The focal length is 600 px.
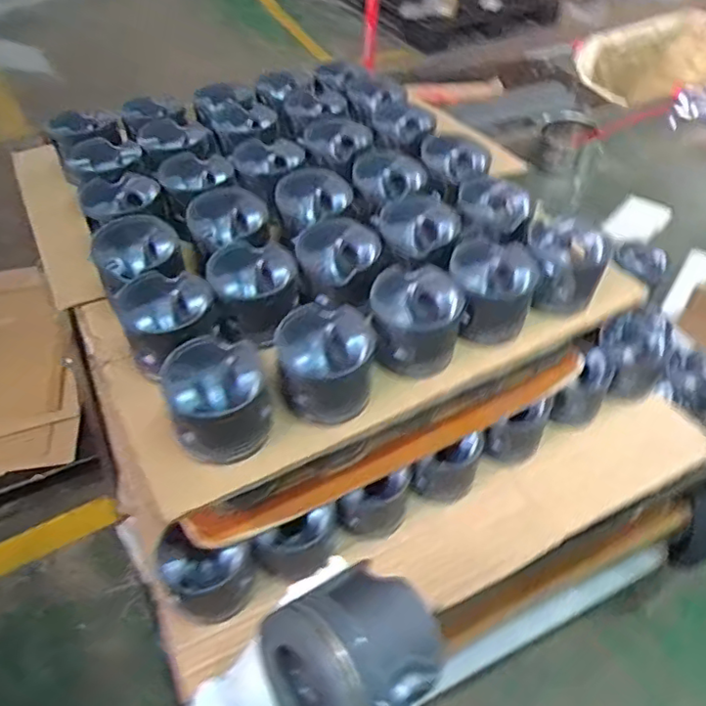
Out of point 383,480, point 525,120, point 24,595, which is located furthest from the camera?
point 525,120

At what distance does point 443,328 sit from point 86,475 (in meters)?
1.355

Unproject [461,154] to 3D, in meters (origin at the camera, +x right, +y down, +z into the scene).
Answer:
(0.144, -0.264, 0.805)

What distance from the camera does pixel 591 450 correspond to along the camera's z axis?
744mm

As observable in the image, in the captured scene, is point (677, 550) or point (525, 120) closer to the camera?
point (677, 550)

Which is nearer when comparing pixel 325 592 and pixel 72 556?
pixel 325 592

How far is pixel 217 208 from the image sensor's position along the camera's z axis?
69.6 cm

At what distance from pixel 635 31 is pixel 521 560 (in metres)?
1.857

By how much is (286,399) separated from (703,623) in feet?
4.118

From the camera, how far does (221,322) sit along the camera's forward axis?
59.0 centimetres

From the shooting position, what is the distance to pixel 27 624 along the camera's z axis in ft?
4.683

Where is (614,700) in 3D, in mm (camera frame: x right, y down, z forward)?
(563, 748, 1300)

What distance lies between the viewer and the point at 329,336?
0.587 metres

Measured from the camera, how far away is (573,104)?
163.9 centimetres

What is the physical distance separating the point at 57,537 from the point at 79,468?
0.179 meters

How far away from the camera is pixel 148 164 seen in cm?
76.5

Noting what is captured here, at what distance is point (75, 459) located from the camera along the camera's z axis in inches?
63.76

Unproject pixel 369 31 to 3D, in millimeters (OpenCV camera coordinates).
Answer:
(38, -751, 1412)

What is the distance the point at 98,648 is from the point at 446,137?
1341 mm

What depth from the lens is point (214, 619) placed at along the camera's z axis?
59.6cm

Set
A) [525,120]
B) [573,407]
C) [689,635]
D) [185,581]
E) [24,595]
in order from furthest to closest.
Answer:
[525,120], [24,595], [689,635], [573,407], [185,581]

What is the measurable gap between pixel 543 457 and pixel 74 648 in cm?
124.3

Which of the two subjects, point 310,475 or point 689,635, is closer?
point 310,475
